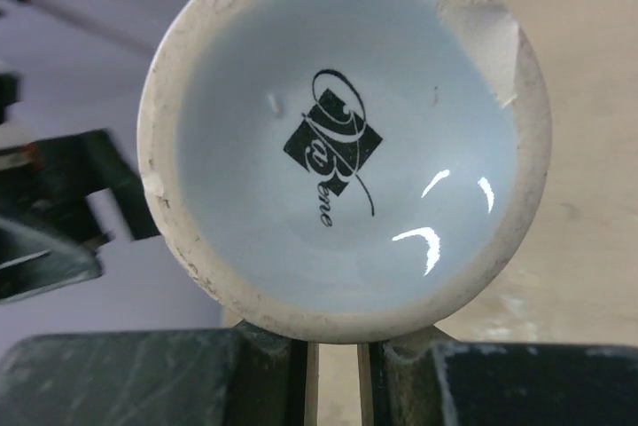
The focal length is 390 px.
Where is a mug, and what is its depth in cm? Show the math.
Position in the image: (345, 137)
Edges: (141, 171), (546, 171)
Apparent size = 546 - 141 = 405 px
Actual size ≈ 8.3 cm
Distance from the camera = focal length * actual size / apparent size = 390 * 8.3 / 405 = 8.0 cm
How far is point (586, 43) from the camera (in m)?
0.393
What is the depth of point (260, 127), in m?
0.082
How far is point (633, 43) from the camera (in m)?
0.365
